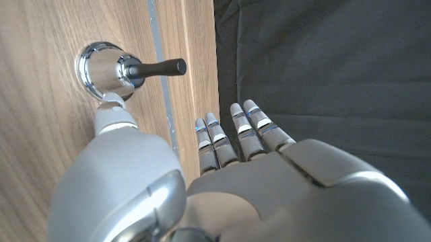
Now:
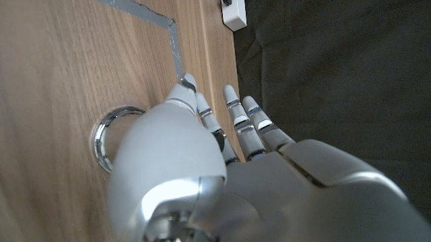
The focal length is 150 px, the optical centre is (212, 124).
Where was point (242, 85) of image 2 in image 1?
[220, 44]
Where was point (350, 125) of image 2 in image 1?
[306, 86]
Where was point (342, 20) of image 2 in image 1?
out of view
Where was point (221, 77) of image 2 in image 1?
[197, 32]
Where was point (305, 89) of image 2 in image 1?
[274, 52]
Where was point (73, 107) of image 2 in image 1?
[54, 33]
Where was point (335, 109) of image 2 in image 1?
[296, 71]
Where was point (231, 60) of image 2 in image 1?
[209, 18]
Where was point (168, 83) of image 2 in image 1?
[143, 29]
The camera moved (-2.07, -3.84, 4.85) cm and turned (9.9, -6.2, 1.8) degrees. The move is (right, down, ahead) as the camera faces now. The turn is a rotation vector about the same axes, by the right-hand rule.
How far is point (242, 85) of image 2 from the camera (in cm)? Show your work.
In image 1: (220, 44)
Lens distortion: small, but non-square pixels can throw off triangulation
Estimated depth ≈ 48.4 cm
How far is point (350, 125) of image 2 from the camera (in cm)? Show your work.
In image 1: (306, 86)
Lens distortion: small
With the camera's turn undone = (306, 86) rotated by (-9.9, 6.2, -1.8) degrees = (326, 108)
Disparity in x = 326 - 350 = -24 px
Pixels from centre = 326 - 212 = 114 px
Depth = (focal length · move right - pixels from centre · move ahead) / disparity = (150 · (-2.07) - 114 · 4.85) / (-24) = (-310.5 - 552.9) / (-24) = -863.4 / (-24) = 36.0 cm
